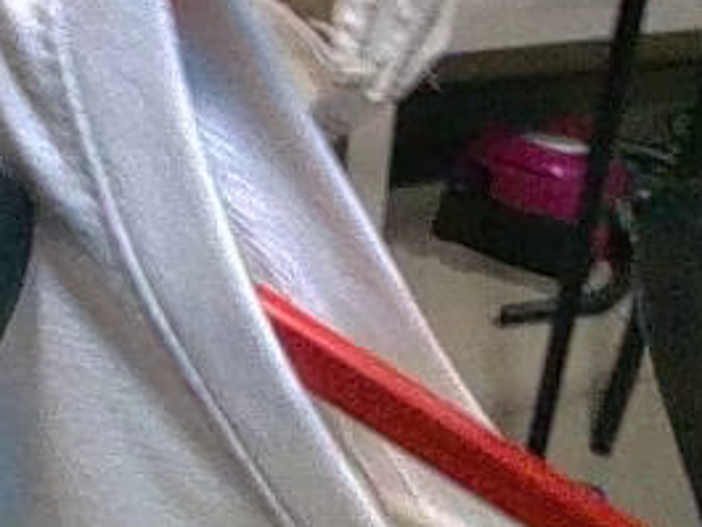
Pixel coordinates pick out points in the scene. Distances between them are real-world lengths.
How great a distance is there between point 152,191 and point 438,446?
1.45 inches

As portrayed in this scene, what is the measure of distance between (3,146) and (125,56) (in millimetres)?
15

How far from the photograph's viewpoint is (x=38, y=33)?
0.095 metres

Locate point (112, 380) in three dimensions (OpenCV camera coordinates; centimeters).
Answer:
(-2.2, 1.1, 10.1)

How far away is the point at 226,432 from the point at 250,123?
0.100 ft

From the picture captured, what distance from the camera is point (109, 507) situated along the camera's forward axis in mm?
105

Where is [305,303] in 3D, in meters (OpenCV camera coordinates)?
(-0.005, 0.004, 0.113)

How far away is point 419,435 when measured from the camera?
106mm

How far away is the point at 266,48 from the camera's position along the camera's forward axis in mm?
107

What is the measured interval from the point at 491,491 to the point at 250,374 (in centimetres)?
2.6

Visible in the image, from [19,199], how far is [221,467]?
3.1cm

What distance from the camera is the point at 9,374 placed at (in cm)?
10.4

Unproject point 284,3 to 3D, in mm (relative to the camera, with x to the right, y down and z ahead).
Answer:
(-41, -166, 674)

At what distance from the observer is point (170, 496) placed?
0.103 metres

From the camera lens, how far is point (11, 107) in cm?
9.7

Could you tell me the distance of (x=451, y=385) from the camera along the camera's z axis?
0.118m

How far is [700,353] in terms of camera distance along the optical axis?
0.092 meters
